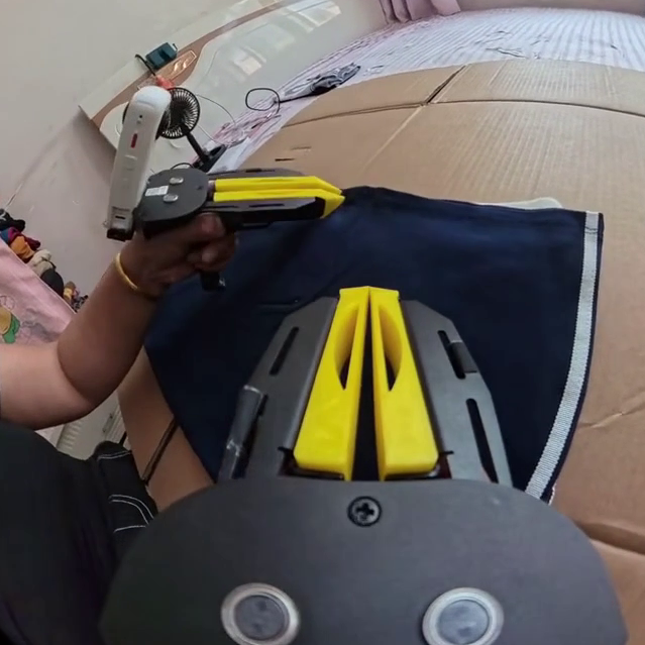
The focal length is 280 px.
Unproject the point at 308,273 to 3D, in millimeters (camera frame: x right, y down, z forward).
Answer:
(-26, -89, 511)

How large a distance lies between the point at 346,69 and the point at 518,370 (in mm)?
2178

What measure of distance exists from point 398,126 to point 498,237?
621mm

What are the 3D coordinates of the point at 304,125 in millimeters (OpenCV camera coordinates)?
(-114, -917, 1151)

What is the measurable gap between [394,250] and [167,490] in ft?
2.192

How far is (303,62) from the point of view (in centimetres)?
217.1

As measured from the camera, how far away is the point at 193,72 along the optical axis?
168.2cm

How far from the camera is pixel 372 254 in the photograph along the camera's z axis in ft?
1.457

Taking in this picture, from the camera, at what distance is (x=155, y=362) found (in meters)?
0.703

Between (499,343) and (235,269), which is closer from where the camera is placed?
(499,343)

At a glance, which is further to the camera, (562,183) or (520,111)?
(520,111)

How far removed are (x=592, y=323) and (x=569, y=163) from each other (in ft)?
1.258

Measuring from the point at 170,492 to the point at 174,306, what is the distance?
48.8 centimetres

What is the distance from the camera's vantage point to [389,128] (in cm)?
73.8

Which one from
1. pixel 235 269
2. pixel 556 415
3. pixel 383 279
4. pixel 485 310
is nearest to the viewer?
pixel 556 415

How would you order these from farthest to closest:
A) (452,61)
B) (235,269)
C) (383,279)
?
(452,61)
(235,269)
(383,279)

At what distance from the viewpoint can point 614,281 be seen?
24.8cm

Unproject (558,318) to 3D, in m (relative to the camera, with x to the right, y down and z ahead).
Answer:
(0.259, 0.001, 0.245)

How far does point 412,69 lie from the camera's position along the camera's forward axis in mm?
1139

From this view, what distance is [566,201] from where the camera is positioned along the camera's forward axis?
334mm

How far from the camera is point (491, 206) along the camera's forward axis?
1.209 feet

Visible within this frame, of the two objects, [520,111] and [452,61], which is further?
[452,61]

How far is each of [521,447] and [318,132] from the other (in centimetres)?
120.4
